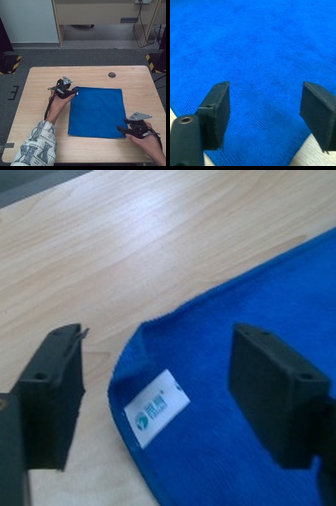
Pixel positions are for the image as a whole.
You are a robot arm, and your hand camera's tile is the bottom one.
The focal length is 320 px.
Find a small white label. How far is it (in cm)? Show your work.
Pixel: (157, 408)
Endpoints: (131, 430), (179, 383)
Size in pixels = sqrt((179 - 131)**2 + (430 - 383)**2) = 67 px
Physical size ~ 3.4 cm
Depth = focal length * physical size / size in pixels = 320 * 3.4 / 67 = 16.2 cm
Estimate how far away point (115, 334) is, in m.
0.195
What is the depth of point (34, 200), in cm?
28.8
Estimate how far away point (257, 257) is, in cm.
22.4
